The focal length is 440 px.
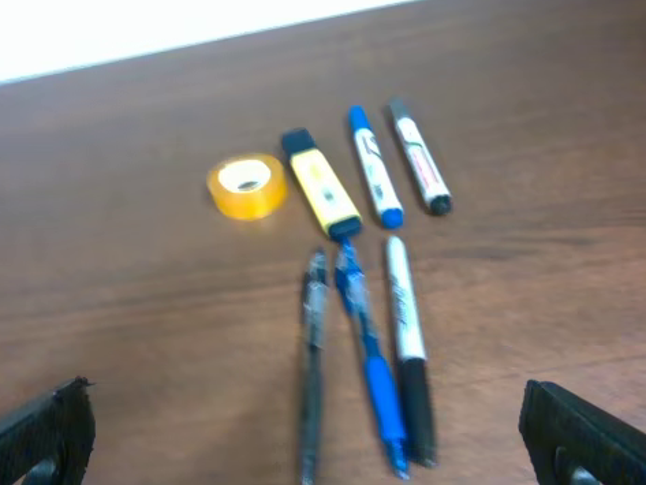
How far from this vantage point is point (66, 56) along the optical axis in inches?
21.60

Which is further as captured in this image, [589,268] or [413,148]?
[413,148]

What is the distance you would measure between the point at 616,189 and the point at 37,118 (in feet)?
1.800

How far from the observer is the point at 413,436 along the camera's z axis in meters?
0.201

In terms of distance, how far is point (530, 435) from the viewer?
0.308ft

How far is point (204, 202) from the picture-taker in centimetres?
34.2

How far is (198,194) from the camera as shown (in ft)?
1.145

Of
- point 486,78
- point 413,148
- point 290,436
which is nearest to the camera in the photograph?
point 290,436

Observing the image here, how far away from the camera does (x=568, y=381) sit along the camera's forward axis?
21.8 centimetres

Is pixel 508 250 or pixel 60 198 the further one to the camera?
pixel 60 198

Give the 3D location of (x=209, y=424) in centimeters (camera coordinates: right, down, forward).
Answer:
(-5.8, 9.3, 22.4)

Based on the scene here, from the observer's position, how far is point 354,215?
0.294m

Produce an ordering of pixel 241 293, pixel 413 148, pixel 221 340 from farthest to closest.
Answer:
1. pixel 413 148
2. pixel 241 293
3. pixel 221 340

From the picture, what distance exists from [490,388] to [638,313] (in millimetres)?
93

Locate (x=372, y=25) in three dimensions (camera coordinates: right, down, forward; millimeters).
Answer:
(58, -257, 522)

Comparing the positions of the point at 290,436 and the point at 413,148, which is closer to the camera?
the point at 290,436

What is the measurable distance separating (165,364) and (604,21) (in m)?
0.524

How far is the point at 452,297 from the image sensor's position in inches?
10.16

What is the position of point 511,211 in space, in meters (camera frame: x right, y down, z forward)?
(0.125, -0.021, 0.297)

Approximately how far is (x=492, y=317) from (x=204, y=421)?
6.44 inches

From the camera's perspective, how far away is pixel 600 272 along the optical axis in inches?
10.13

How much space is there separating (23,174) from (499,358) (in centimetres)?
42.5

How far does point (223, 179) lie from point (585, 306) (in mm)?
248
